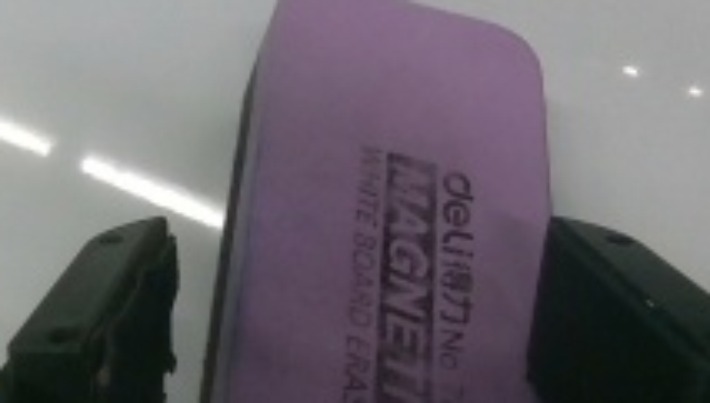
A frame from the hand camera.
What's the camera depth reading for the point at column 508, row 138 (millimeters)? Digits only. Answer: 120
what is distance between the point at column 571, row 124 and the point at column 375, row 131
Report lengths in millimeters. Digits only. Answer: 69
Estimate the distance between the camera and the point at column 375, row 131. Report lengths in millimeters. Digits only. Answer: 112
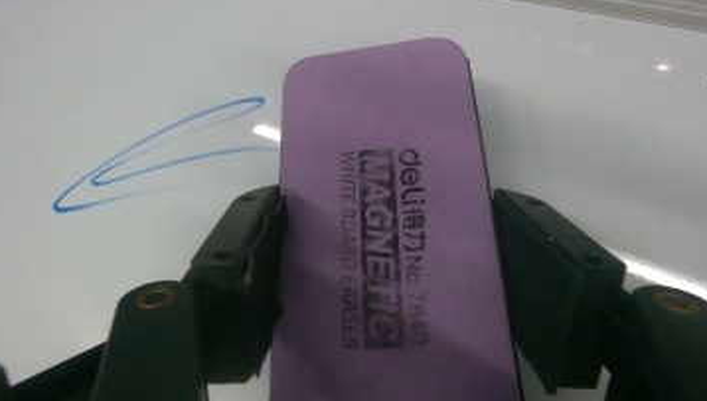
What's the camera depth reading for the point at column 344, row 263 (millimeters)? Digits only. Answer: 85
what is distance between the point at column 344, row 263 and the point at column 0, row 176
Report lengths in millimeters. Digits only. Answer: 158
Estimate the distance between the camera and the point at column 0, row 176. Report lengths in millimeters. Digits only. Answer: 163
